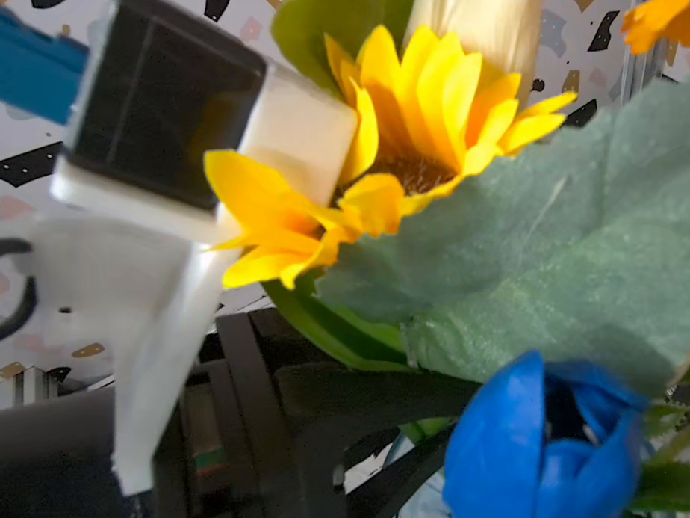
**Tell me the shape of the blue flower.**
A rounded, cupped bud with overlapping petals.

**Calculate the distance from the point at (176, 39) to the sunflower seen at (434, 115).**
48 mm

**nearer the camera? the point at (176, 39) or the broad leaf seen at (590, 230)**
The broad leaf seen at (590, 230) is closest.

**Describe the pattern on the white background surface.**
It has a terrazzo-like pattern of scattered irregular chips in black, tan, pink and grey.

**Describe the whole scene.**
A bright yellow sunflower, a blue flower and broad green leaves, which look artificial, fill much of the view. A white and black device with a pale plastic piece is at the left, with dark equipment below it. The background is a white surface scattered with colorful irregular shapes.

